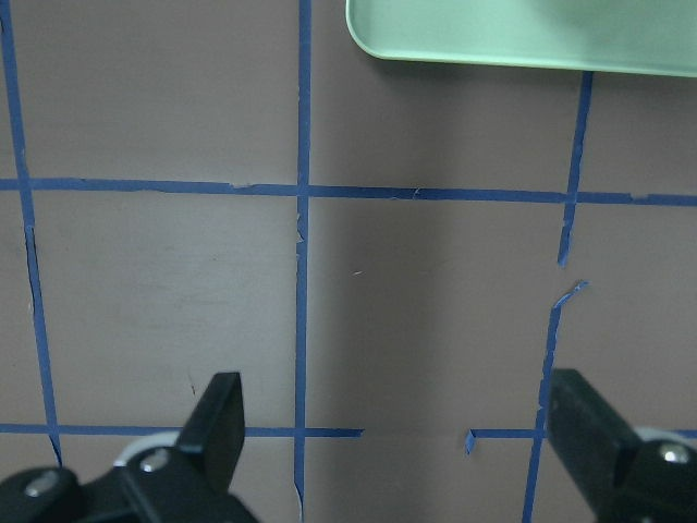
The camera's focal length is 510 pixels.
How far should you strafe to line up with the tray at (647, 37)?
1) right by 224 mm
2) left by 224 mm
1
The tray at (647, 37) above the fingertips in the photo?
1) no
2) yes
2
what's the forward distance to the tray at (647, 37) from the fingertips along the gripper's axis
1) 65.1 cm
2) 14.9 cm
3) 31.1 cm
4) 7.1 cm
3
